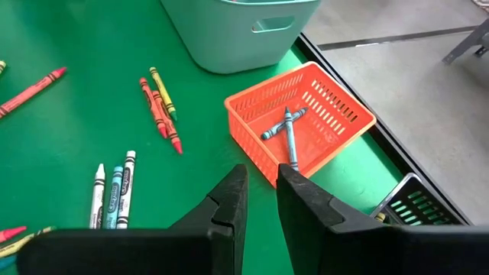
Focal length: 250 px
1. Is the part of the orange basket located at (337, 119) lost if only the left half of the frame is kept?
Yes.
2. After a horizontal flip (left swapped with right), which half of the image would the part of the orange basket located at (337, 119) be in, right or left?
Left.
